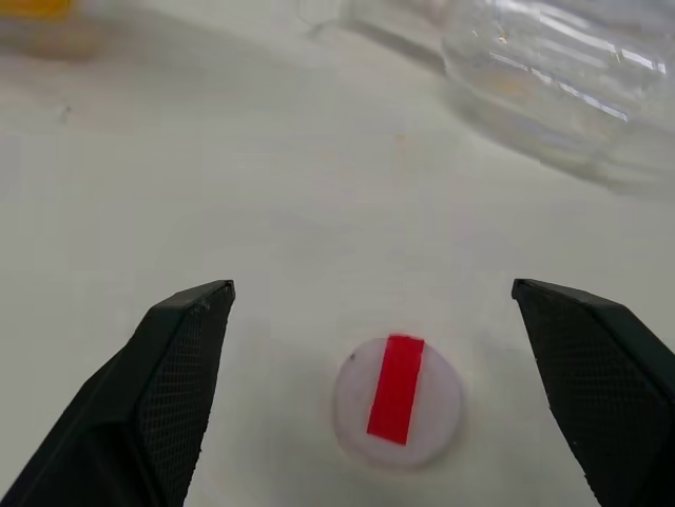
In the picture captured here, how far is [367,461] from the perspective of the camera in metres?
0.112

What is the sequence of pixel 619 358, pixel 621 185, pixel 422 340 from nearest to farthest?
pixel 619 358, pixel 422 340, pixel 621 185

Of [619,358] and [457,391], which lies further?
[457,391]

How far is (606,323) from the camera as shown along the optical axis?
2.73 inches

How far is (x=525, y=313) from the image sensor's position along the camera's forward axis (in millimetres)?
97

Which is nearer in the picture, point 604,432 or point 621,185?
point 604,432

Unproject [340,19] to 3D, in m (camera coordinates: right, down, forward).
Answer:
(0.005, -0.163, 0.289)

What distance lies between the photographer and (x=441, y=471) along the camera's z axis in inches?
4.36

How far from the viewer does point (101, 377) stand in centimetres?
6.2

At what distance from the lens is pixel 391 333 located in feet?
0.433

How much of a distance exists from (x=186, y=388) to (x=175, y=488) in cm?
1.6

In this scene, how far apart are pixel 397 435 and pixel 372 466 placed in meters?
0.011

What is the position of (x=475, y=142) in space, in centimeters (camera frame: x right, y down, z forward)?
(8.0, -6.2, 23.2)

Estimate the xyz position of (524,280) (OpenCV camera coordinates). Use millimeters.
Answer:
(46, 6, 99)

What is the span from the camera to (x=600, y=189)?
0.720ft

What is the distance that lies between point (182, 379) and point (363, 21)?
28.7cm

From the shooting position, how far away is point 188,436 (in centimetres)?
7.2

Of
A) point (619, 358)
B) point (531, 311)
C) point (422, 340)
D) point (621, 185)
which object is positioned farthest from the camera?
point (621, 185)

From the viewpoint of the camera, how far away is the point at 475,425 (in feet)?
0.384

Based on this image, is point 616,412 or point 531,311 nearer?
point 616,412

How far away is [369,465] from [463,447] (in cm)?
2.7
